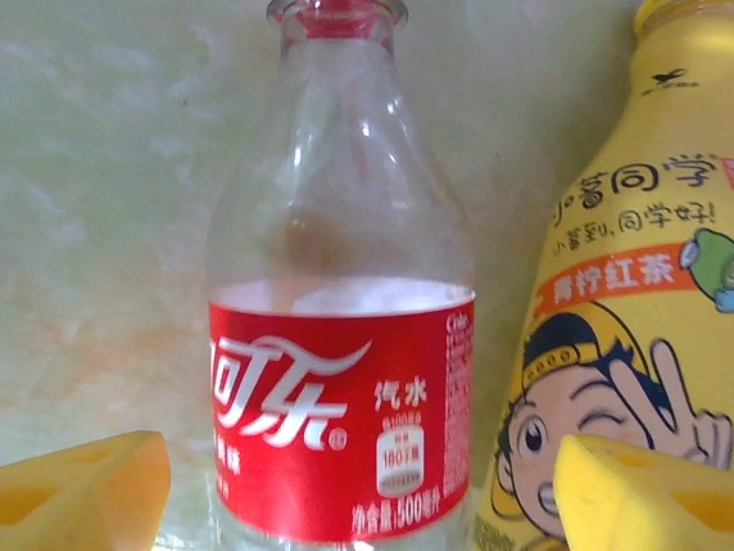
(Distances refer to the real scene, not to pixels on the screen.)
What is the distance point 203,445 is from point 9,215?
7.9 centimetres

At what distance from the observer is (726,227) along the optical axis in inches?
5.18

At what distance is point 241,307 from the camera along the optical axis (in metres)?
0.10

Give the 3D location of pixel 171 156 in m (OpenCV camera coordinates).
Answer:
(-0.052, -0.032, 0.133)

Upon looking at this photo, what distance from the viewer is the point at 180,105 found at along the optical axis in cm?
13.2

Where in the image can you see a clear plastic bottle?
(336, 348)

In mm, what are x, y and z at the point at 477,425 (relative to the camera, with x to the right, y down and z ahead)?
(40, 54, 182)

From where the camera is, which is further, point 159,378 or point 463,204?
point 463,204

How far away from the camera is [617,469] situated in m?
0.07

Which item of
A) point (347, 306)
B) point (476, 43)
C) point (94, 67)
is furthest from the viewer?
point (476, 43)

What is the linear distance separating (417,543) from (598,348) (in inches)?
2.67

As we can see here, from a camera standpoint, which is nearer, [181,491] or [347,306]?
[347,306]

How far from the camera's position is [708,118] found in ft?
0.49

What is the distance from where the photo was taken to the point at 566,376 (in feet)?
0.44

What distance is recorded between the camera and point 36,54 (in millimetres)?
118

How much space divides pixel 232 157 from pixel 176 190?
0.059 ft

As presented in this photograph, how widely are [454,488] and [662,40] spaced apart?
0.16 meters

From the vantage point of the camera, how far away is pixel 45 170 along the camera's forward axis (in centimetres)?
12.1

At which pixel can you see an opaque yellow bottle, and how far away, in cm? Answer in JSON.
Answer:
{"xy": [644, 310], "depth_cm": 13.0}
